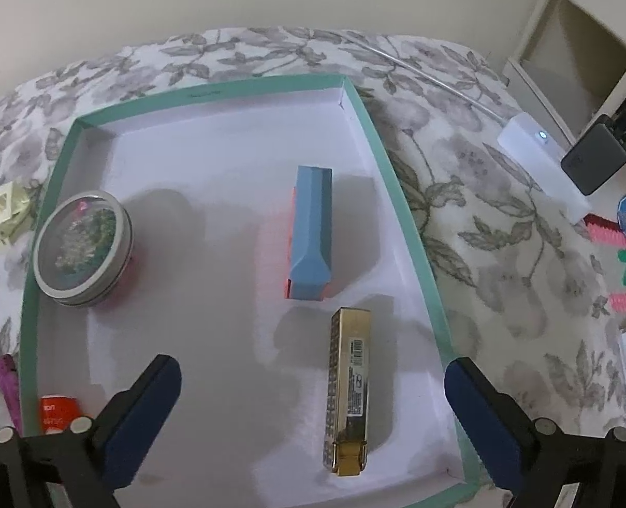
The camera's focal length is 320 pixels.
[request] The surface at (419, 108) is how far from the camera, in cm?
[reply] It's roughly 26.4 cm from the lens.
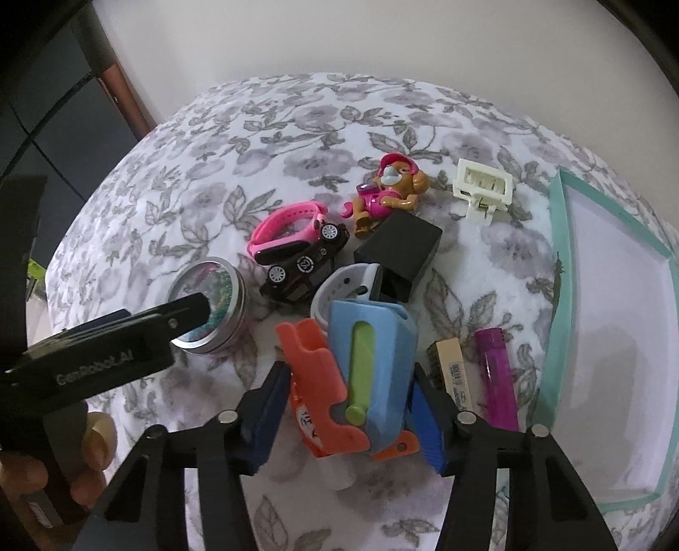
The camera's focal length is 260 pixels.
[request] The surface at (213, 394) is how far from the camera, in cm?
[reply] It's roughly 16.2 cm from the lens.
